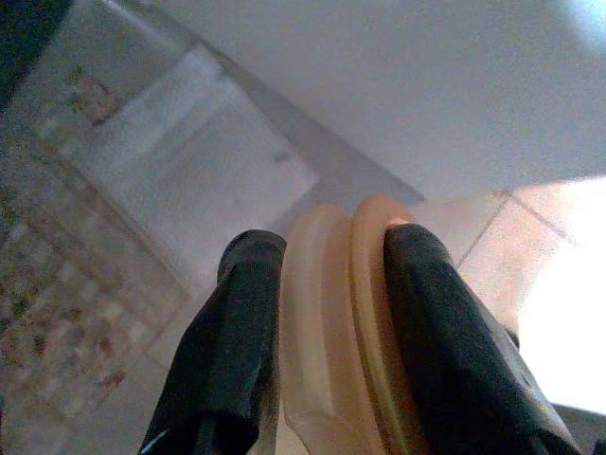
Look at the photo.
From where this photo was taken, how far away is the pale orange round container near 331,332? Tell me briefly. The camera is separated from the pale orange round container near 331,332 by 2.6 inches.
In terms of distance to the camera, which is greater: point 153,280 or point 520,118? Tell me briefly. Given point 153,280 and point 520,118, the farther one from the lens is point 153,280.
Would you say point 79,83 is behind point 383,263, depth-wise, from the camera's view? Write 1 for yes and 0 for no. 1
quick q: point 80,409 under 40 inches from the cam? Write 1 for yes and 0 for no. 1
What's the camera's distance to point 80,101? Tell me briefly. The z-distance from the camera to point 80,101 is 24.9 inches.
